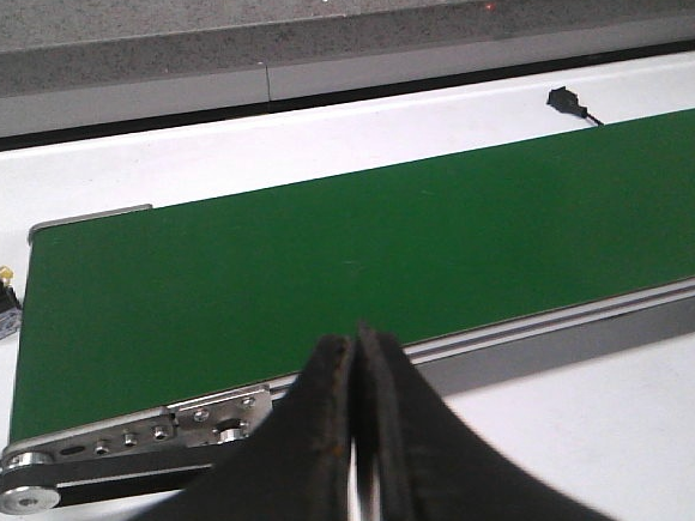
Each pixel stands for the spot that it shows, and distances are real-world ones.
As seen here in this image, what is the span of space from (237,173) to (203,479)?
0.478m

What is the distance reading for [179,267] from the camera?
366 mm

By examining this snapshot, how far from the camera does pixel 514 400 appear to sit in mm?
381

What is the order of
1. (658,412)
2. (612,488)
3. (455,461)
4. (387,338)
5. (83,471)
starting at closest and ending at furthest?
(455,461) < (387,338) < (83,471) < (612,488) < (658,412)

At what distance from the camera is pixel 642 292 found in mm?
354

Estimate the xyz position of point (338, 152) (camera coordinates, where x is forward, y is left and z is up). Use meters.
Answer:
(0.546, 0.008, 0.101)

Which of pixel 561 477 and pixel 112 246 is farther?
pixel 112 246

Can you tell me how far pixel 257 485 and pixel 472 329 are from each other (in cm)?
28.1

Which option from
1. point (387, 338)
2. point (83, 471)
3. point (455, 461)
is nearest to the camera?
point (455, 461)

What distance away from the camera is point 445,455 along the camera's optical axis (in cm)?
7.4

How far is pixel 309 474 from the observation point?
0.069m

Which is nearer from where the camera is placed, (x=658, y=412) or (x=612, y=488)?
(x=612, y=488)

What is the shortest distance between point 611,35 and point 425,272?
43.5 centimetres

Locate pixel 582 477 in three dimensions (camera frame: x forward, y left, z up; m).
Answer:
(0.349, -0.137, -0.126)

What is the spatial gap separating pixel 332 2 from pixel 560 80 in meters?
0.258

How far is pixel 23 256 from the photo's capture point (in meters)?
0.465

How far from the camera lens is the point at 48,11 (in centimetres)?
51.9

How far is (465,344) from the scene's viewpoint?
339 mm

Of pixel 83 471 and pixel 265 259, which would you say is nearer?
pixel 83 471

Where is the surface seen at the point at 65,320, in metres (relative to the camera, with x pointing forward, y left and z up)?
(0.341, 0.161, -0.034)

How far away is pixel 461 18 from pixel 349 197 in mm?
260

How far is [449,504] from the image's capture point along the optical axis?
0.063 metres

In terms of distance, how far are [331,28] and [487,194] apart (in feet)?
0.780
